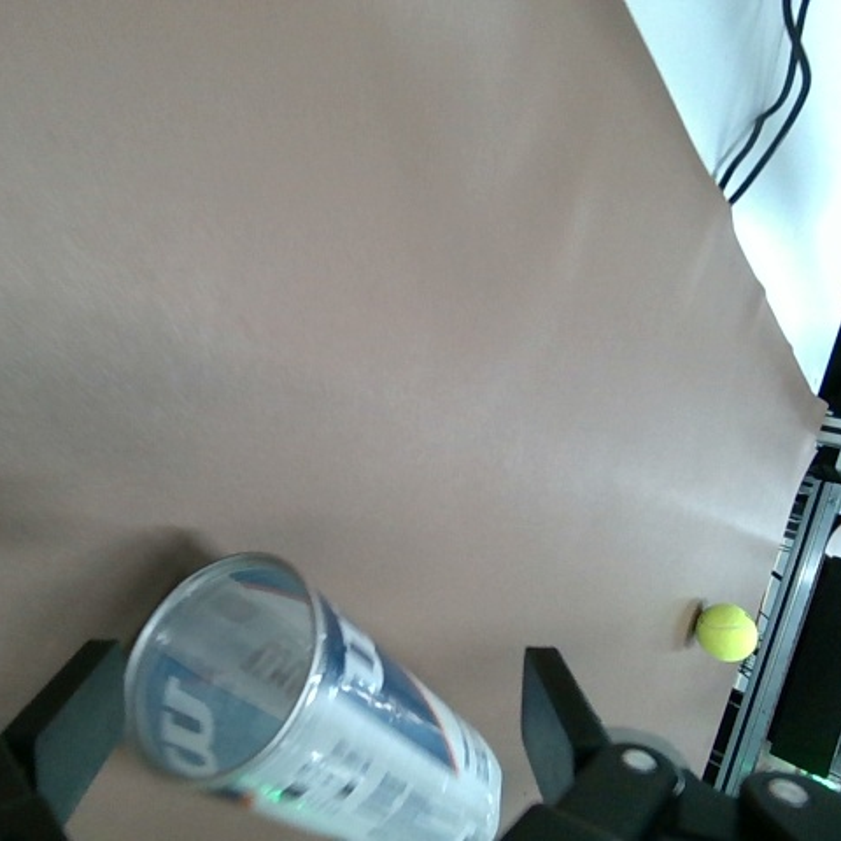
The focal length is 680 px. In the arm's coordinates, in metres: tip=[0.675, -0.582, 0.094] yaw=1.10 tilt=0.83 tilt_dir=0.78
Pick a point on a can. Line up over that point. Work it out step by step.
Can: at (309, 710)
Spot straight below the gripper: (127, 553)
Offset right in the image ≈ 0.008 m
Offset up in the image ≈ -0.022 m
Image right, in the arm's axes = (cos(yaw), sin(yaw)) = (cos(1.10), sin(1.10)) = (0.454, 0.891)
Image up, in the arm's axes = (-sin(yaw), cos(yaw)) = (-0.891, 0.454)
Move = offset right × image right + offset up × image up = 0.008 × (0.454, 0.891) + (-0.022) × (-0.891, 0.454) = (0.023, -0.003) m
Goal = tip + move = (0.675, -0.582) + (0.023, -0.003) = (0.698, -0.585) m
Distance to move = √(0.023² + (-0.003)²) = 0.023 m
Lined up to begin with (within 0.02 m)? 0.023 ≥ 0.02, so no
